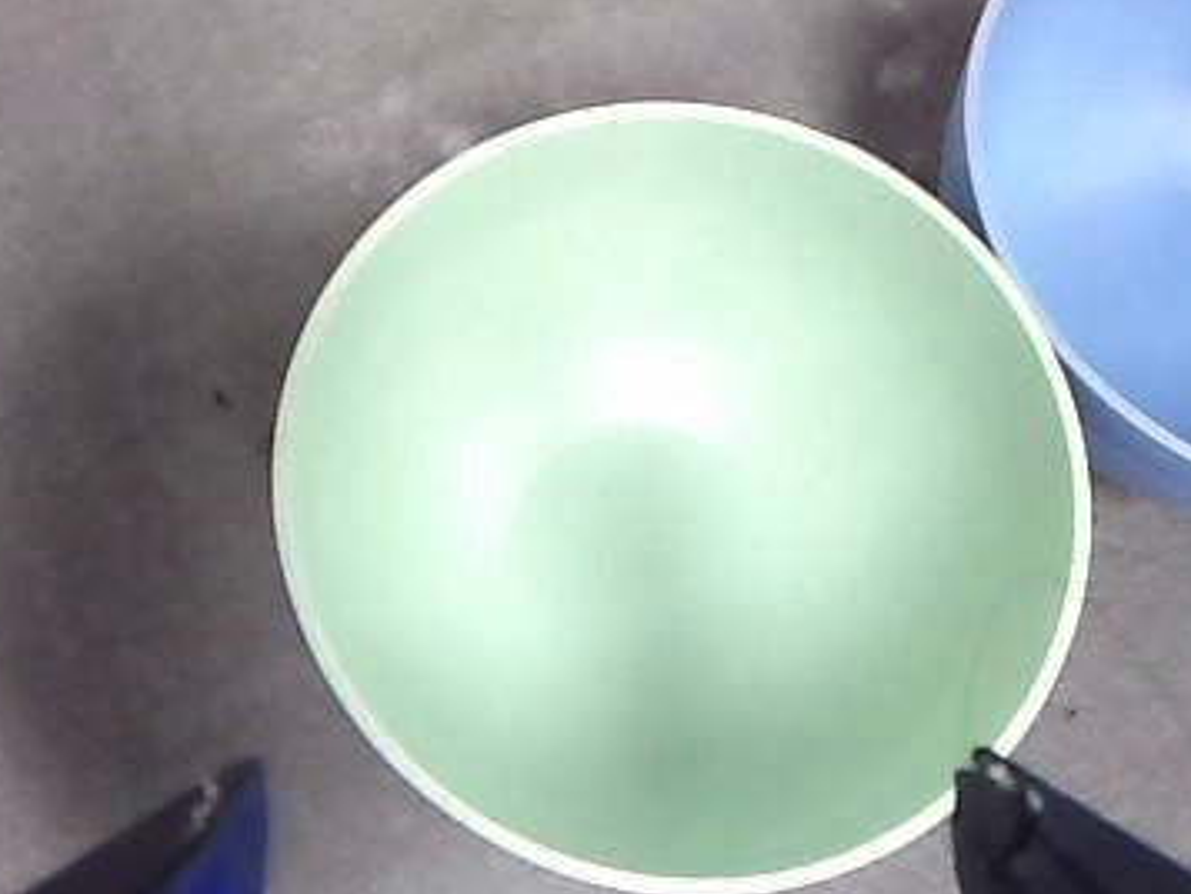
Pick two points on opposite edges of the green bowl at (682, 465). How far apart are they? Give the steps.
True size: about 15.0 cm
Edge pixels: (405, 775), (957, 223)
Apparent size = sqrt((957 - 405)^2 + (775 - 223)^2) = 781 px
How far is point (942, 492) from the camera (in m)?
0.316
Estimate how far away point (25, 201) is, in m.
0.356
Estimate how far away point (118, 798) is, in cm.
32.0
